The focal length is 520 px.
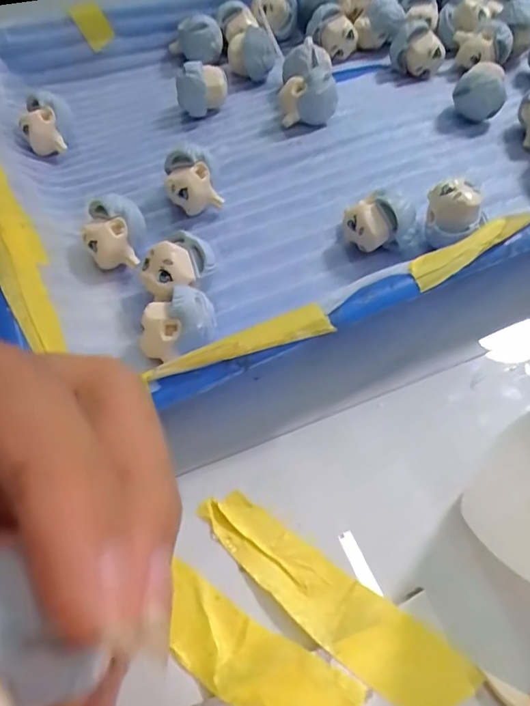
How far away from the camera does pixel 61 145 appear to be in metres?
0.250

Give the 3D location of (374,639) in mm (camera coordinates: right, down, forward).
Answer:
(29, 75, 135)

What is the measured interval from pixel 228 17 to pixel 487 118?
153 millimetres

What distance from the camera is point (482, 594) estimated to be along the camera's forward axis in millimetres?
144

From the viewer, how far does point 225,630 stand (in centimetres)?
14.1

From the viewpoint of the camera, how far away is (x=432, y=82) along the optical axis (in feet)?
0.918

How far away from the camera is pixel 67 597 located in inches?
2.42

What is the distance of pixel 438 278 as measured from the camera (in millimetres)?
171

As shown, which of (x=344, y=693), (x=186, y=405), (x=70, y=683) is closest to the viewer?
(x=70, y=683)

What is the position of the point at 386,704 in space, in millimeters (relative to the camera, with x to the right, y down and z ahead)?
(30, 87, 129)

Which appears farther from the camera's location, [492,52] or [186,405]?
[492,52]

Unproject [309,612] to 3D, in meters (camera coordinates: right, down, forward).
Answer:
(0.012, 0.071, 0.142)

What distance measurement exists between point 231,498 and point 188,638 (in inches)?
1.55

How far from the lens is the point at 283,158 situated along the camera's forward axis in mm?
246

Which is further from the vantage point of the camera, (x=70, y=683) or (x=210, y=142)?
(x=210, y=142)

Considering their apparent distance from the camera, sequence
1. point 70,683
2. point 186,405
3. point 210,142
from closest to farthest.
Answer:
1. point 70,683
2. point 186,405
3. point 210,142

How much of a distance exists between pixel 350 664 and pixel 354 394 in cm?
8.0

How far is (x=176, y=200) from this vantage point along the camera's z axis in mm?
218

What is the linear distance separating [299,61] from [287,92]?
2.3 cm

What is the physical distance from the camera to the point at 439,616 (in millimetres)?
139

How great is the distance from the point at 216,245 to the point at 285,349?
0.076m

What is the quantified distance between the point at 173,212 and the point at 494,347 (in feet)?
0.466
